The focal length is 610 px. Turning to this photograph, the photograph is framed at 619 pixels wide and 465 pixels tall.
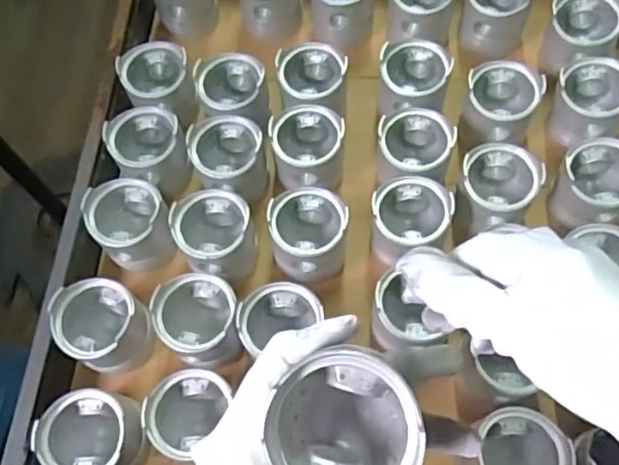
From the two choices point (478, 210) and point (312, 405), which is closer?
point (312, 405)

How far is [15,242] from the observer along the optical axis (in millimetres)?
1418

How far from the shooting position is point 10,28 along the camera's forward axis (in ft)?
5.727

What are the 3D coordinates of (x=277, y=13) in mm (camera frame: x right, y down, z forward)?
(-44, -300, 837)

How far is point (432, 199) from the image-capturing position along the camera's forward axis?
68.4 centimetres

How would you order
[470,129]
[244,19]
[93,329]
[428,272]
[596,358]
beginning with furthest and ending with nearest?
1. [244,19]
2. [470,129]
3. [93,329]
4. [428,272]
5. [596,358]

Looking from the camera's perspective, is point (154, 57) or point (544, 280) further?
point (154, 57)

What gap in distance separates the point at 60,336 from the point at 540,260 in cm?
49.8

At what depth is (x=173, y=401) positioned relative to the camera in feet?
1.987

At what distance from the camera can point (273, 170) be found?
0.770 metres

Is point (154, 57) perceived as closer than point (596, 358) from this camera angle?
No

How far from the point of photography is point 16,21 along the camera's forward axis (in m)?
1.764

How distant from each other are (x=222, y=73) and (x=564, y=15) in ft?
1.440

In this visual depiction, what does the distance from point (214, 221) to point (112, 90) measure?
0.752ft

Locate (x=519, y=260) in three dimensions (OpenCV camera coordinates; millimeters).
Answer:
(105, 14, 306)

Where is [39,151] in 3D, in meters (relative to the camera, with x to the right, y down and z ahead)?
(-0.736, -0.221, 1.664)

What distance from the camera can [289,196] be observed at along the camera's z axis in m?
0.677

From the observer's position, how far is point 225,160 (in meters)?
0.750

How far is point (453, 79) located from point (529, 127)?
0.439ft

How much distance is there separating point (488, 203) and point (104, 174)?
1.485ft

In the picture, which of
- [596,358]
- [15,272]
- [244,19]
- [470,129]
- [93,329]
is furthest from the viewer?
[15,272]

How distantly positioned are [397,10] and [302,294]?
1.327ft

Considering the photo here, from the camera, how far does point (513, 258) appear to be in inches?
12.10
